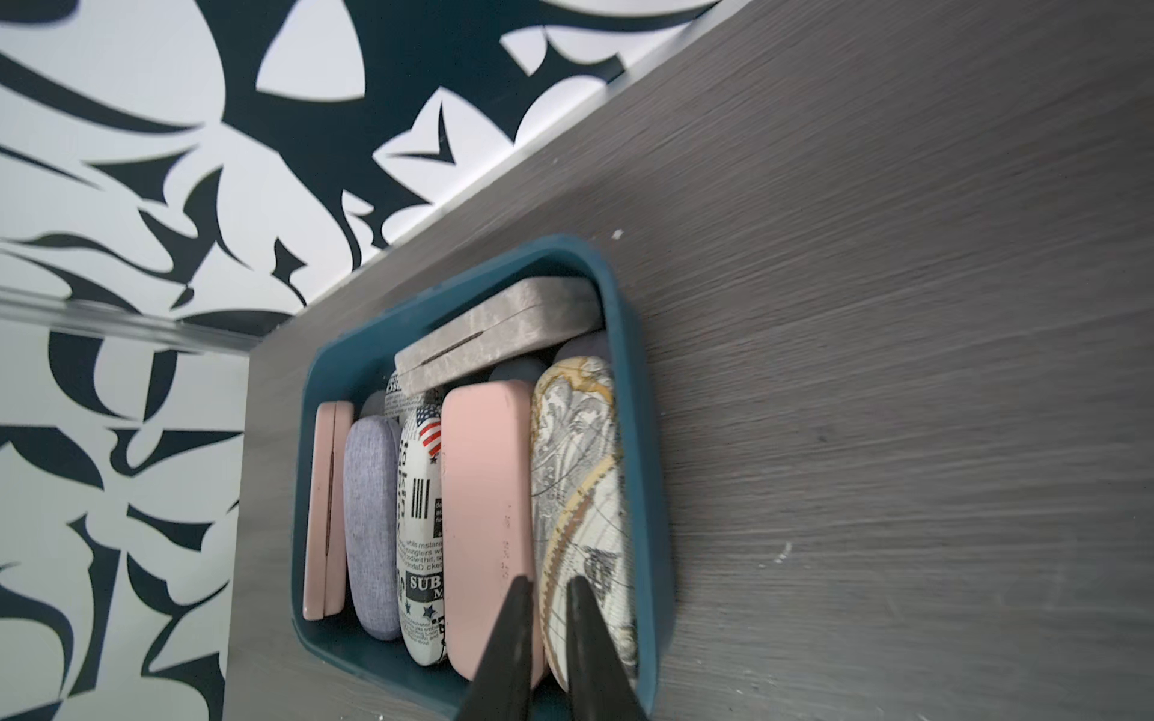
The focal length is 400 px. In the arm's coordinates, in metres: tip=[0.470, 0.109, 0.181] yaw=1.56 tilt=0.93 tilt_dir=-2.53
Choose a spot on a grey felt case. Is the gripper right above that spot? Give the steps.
Grey felt case: pixel (374, 437)
Going straight down, the gripper lands at: (743, 525)
Gap right in the picture ≈ -0.246 m
Gap up in the picture ≈ 0.049 m
Picture right, in the arm's axes = (cos(yaw), sin(yaw)) = (cos(1.56), sin(1.56)) = (0.011, 1.000)
Picture up, in the arm's axes = (-sin(yaw), cos(yaw)) = (-1.000, 0.011)
Move = gap right * picture right + gap up * picture up = -0.246 * (0.011, 1.000) + 0.049 * (-1.000, 0.011) = (-0.052, -0.245) m
Target = tip + move = (0.470, 0.109) + (-0.052, -0.245) = (0.418, -0.136) m
Length of the move = sqrt((-0.052)^2 + (-0.245)^2) = 0.250 m
Lined up (within 0.02 m)? 0.250 >= 0.02, so no
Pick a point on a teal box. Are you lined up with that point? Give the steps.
Teal box: pixel (350, 369)
Going straight down, the gripper lands at: (743, 525)
Gap right in the picture ≈ -0.340 m
Gap up in the picture ≈ 0.117 m
Picture right, in the arm's axes = (cos(yaw), sin(yaw)) = (cos(1.56), sin(1.56)) = (0.011, 1.000)
Picture up, in the arm's axes = (-sin(yaw), cos(yaw)) = (-1.000, 0.011)
Move = gap right * picture right + gap up * picture up = -0.340 * (0.011, 1.000) + 0.117 * (-1.000, 0.011) = (-0.121, -0.339) m
Target = tip + move = (0.470, 0.109) + (-0.121, -0.339) = (0.349, -0.230) m
Length of the move = sqrt((-0.121)^2 + (-0.339)^2) = 0.360 m
Lined up (within 0.02 m)? 0.360 >= 0.02, so no
